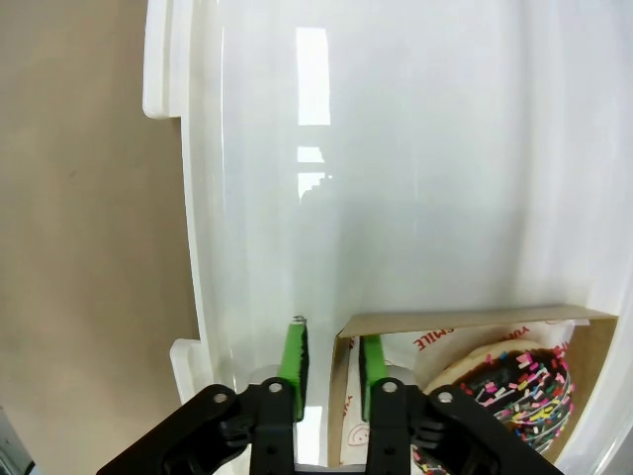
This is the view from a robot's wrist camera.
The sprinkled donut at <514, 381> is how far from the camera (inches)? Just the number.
5.4
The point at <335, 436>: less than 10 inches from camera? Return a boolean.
True
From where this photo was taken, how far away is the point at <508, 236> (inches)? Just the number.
6.0
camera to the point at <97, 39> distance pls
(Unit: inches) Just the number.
5.4
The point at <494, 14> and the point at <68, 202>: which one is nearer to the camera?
point at <494, 14>
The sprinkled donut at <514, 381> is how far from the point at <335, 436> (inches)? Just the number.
3.8
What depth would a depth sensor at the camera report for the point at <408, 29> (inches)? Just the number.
5.0
